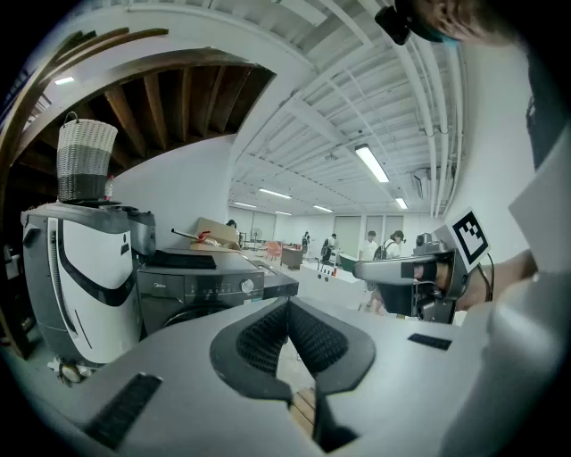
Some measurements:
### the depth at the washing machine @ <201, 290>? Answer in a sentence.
From the look of it, the washing machine @ <201, 290> is 0.5 m from the camera.

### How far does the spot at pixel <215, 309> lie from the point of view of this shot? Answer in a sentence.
The camera is separated from the spot at pixel <215, 309> by 0.5 m.

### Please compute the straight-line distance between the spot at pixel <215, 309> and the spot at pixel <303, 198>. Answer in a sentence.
The distance from the spot at pixel <215, 309> to the spot at pixel <303, 198> is 5.1 m.

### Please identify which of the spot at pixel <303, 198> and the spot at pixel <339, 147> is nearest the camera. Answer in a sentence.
From the camera's viewpoint, the closer of the spot at pixel <303, 198> and the spot at pixel <339, 147> is the spot at pixel <339, 147>.

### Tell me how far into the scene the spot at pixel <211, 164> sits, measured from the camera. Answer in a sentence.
The spot at pixel <211, 164> is at a depth of 1.7 m.

